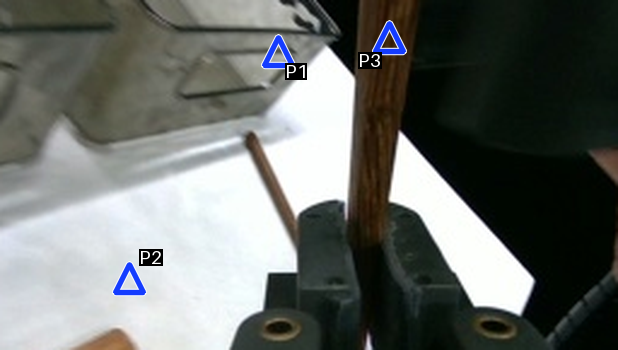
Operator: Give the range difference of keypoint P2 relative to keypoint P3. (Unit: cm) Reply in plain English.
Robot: Around 15 cm, I think.
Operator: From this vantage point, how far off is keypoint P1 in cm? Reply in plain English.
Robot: Its depth is about 29 cm.
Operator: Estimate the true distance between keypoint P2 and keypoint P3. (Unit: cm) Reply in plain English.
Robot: Looks like 19 cm.
